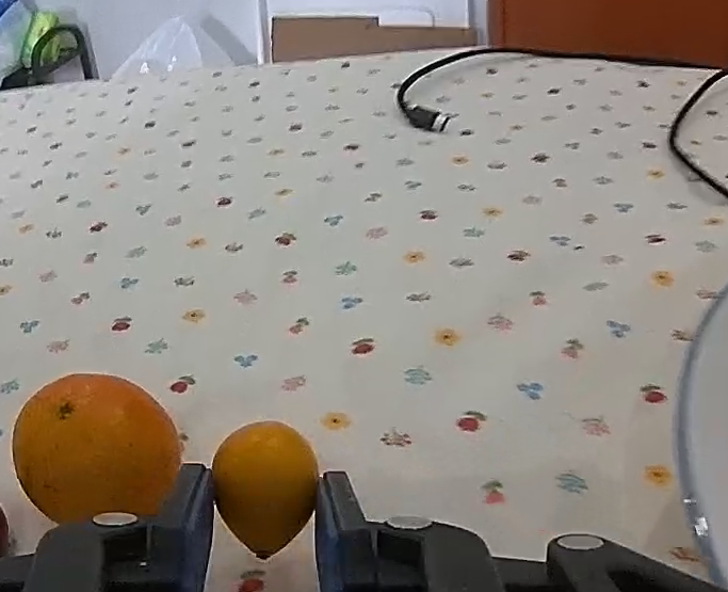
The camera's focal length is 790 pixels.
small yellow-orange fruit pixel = <264, 483>
